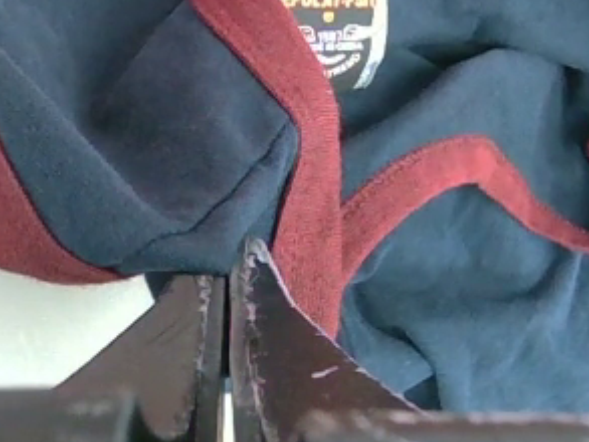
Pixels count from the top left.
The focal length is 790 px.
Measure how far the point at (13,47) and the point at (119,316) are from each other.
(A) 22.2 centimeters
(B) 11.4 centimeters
B
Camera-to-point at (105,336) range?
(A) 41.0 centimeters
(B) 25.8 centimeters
B
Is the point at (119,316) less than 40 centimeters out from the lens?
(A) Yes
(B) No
A
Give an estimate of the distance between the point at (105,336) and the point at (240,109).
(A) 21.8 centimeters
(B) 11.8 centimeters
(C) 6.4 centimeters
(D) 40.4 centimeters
B
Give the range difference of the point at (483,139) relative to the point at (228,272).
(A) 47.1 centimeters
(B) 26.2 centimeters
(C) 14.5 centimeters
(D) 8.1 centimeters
C
